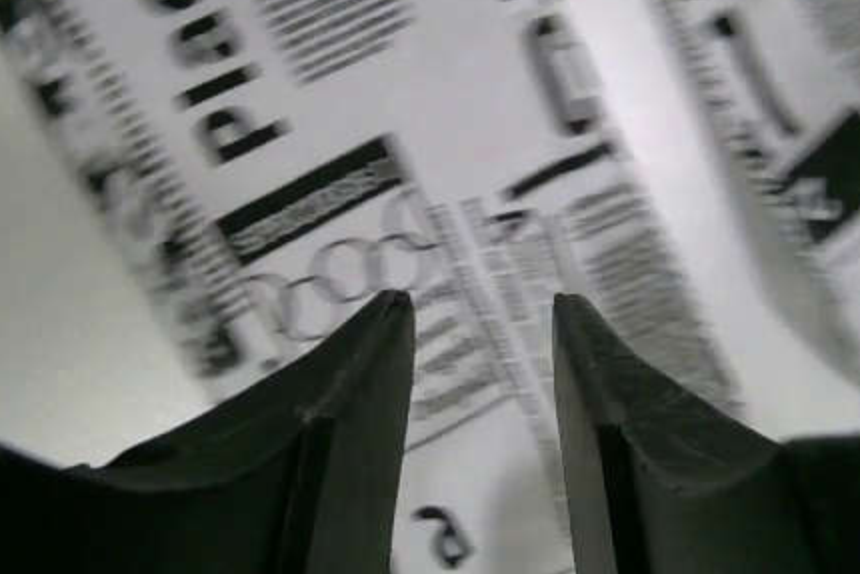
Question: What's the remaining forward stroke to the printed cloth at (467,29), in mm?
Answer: Approximately 105 mm.

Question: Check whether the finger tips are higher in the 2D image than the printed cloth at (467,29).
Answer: No.

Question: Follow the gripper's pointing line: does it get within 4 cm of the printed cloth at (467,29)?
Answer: Yes.

